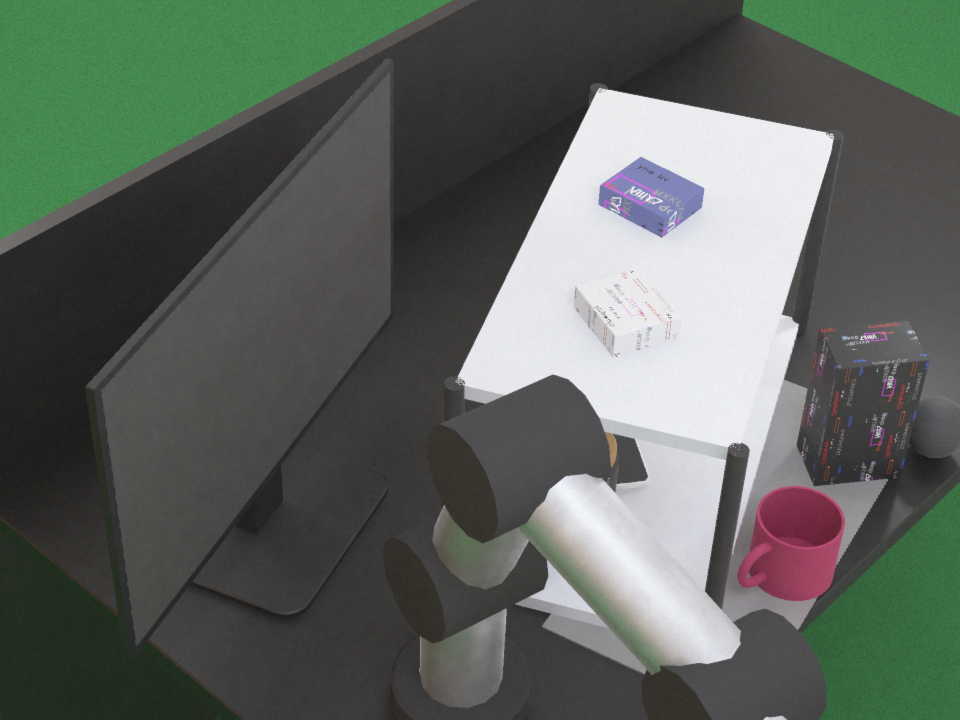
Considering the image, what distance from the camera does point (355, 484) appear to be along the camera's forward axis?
6.526 feet

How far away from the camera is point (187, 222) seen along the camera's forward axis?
80.88 inches

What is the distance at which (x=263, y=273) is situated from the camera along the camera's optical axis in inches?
68.05

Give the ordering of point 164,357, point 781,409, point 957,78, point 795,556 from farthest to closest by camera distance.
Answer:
point 957,78 > point 781,409 > point 795,556 > point 164,357

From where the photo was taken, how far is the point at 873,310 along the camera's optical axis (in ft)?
7.38

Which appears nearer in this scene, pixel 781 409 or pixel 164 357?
pixel 164 357

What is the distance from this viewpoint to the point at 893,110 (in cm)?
257.2

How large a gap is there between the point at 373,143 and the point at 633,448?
17.10 inches

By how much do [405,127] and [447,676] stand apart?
798 millimetres

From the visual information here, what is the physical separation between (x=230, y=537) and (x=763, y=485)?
0.57m

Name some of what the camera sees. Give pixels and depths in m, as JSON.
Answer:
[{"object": "monitor", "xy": [253, 390], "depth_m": 1.787}]

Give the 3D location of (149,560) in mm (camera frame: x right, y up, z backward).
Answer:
(-295, -179, -1683)

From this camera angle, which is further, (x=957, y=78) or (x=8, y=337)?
(x=957, y=78)

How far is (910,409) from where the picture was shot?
1.96 m

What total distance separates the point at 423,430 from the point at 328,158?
0.40 meters

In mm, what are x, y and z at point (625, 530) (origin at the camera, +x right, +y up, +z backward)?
(114, -134, -1480)

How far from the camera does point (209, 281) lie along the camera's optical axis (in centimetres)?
162.9

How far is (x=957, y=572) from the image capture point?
2.84 meters
